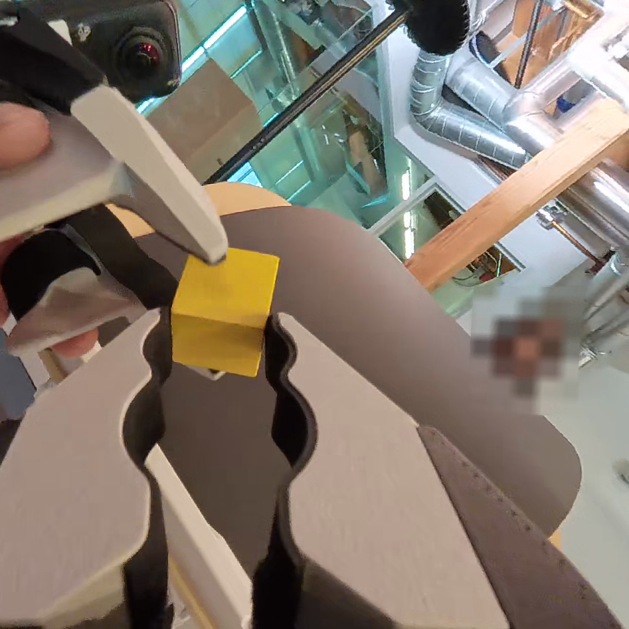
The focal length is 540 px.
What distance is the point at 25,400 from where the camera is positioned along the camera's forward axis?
0.503 metres

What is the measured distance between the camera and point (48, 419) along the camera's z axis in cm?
8.5

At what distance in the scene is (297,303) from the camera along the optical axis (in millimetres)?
366

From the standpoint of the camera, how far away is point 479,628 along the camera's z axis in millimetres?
64

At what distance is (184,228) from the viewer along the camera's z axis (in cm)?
12.8

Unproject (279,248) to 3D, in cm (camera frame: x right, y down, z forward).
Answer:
(-3.0, -4.5, 39.4)

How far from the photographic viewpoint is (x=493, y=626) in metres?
0.065

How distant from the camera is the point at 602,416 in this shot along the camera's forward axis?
4.310 m

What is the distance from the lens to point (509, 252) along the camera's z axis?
411.4 cm

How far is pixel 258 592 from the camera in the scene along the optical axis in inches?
8.80
